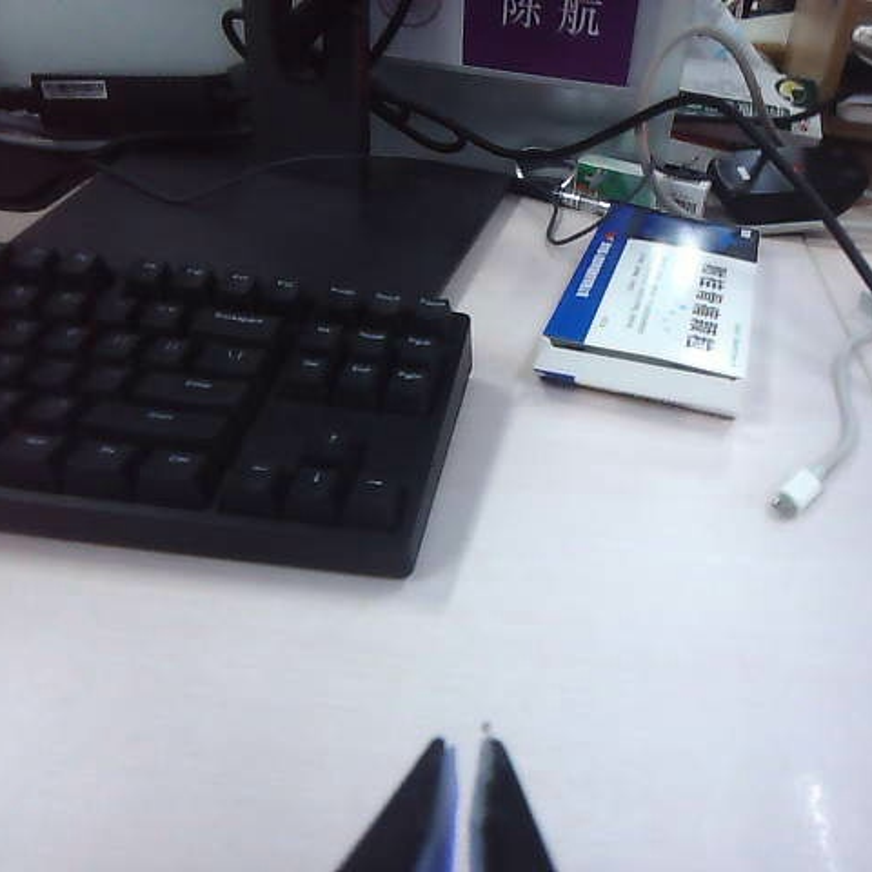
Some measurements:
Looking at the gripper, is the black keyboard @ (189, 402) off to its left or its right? left
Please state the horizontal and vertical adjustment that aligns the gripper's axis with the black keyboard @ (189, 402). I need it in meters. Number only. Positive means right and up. [-0.120, -0.053]
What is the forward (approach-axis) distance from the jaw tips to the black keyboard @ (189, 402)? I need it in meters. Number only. 0.198
